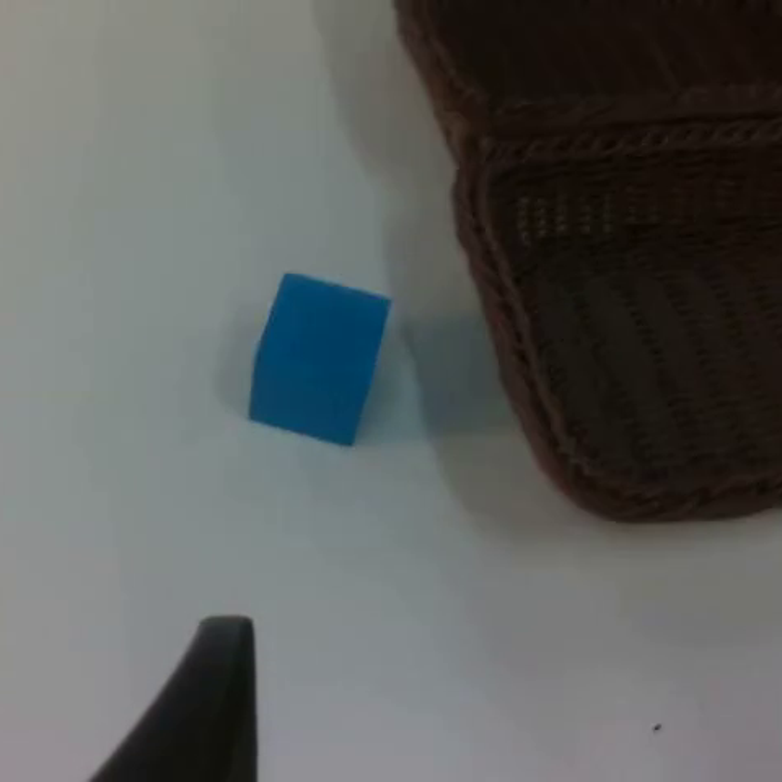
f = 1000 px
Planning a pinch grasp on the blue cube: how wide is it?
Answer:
4.9 cm
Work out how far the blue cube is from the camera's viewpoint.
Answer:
41.3 cm
